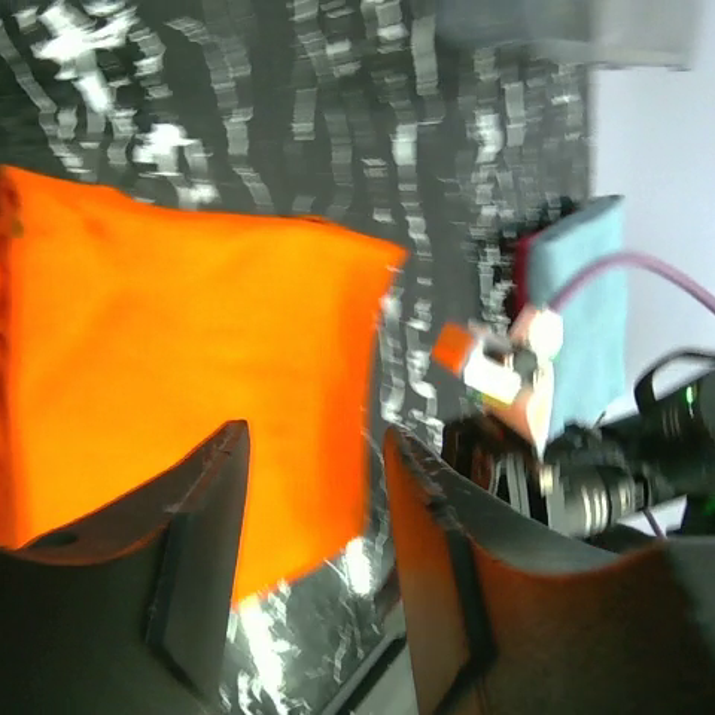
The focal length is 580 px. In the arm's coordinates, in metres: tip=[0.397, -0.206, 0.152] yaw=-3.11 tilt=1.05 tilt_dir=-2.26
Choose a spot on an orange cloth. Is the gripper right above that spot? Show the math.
Orange cloth: pixel (121, 326)
Spot straight below the gripper: (91, 379)
Error right in the image: about 0.014 m
Error up in the image: about 0.019 m
Image right, in the arm's axes = (cos(yaw), sin(yaw)) = (cos(-3.11), sin(-3.11)) = (-1.000, -0.032)
Image up, in the arm's axes = (-sin(yaw), cos(yaw)) = (0.032, -1.000)
Move = error right * image right + error up * image up = 0.014 * (-1.000, -0.032) + 0.019 * (0.032, -1.000) = (-0.013, -0.019) m
Goal = tip + move = (0.397, -0.206) + (-0.013, -0.019) = (0.384, -0.225) m
Length of the move = sqrt((-0.013)^2 + (-0.019)^2) = 0.023 m
Lined up (within 0.02 m)? 0.023 >= 0.02, so no
